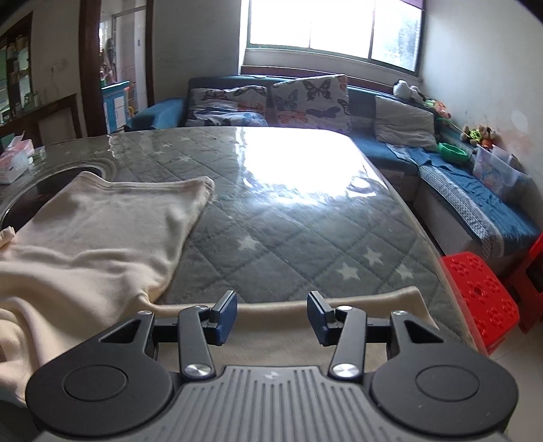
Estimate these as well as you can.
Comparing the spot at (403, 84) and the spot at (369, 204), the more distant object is the spot at (403, 84).
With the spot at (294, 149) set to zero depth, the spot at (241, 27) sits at 106 cm.
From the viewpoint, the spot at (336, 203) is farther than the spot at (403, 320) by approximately 24 cm.
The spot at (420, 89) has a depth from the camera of 224 cm.
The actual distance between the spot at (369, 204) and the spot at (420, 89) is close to 304 cm.
